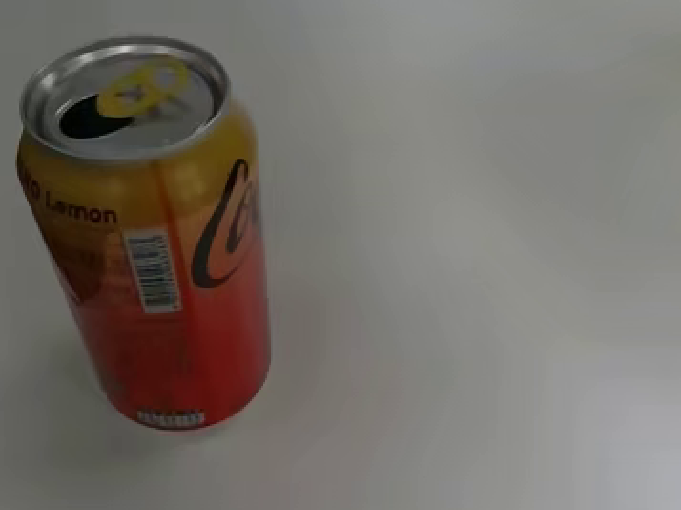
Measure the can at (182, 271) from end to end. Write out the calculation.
Actual size ≈ 12.4 cm
Endpoints: (92, 45), (238, 409)
Size in the image = √((238 − 92)² + (409 − 45)²) = 392 px
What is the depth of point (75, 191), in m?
0.18
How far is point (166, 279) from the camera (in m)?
0.20
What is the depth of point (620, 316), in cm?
31.4
